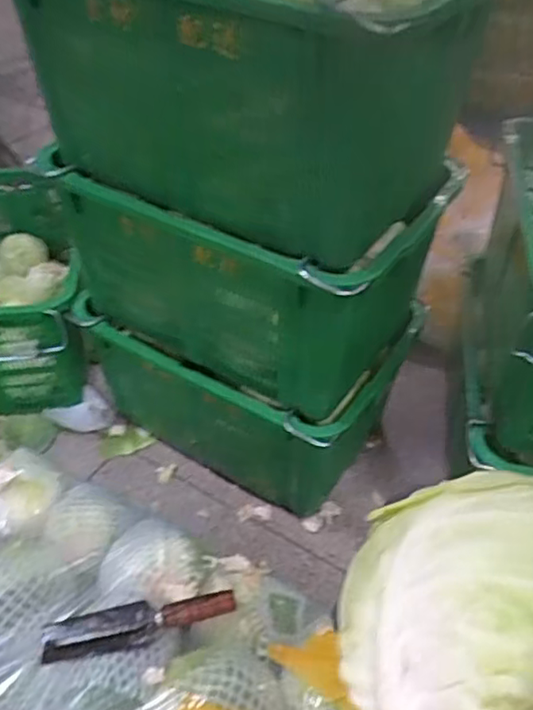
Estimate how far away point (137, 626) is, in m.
0.787
